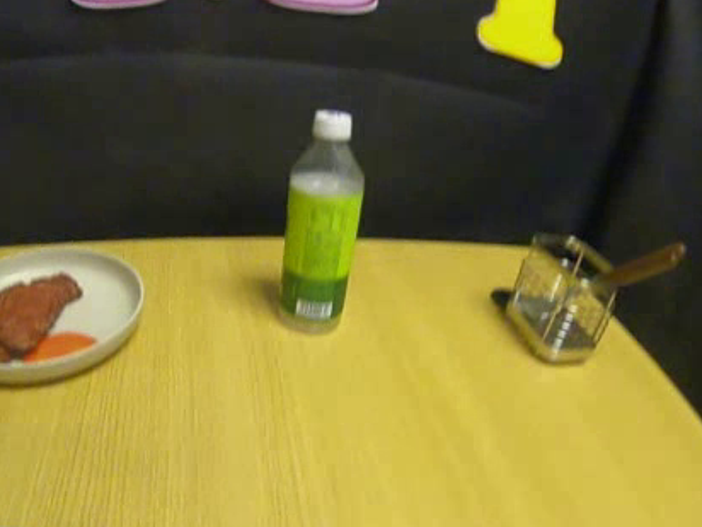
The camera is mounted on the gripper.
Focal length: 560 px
what's the real distance the desk at pixel column 278, row 457 to the round plate at pixel column 106, row 294

roughly 0.260 meters

Figure out the depth difference between the spot at pixel column 379, row 261 and the closer green bottle at pixel column 324, row 229

roughly 0.208 meters

The round plate at pixel column 106, row 294 is further than the desk at pixel column 278, row 457 by how much?

roughly 0.143 meters

